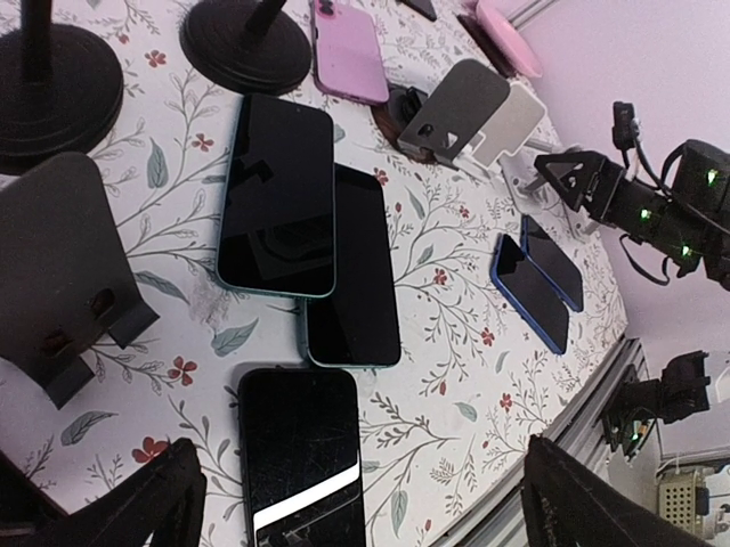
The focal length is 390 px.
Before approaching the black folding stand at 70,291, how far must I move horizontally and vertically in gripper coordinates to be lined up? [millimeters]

115 millimeters left, 26 millimeters up.

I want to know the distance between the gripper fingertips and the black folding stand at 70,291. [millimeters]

126 millimeters.

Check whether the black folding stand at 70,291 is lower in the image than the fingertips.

No.

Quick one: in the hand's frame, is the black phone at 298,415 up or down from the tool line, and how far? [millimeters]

70 millimeters down.

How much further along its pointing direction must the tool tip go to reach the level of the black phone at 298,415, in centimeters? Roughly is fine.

8 centimeters.

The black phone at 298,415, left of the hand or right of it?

Left.

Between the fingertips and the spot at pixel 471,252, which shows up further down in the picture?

The fingertips.

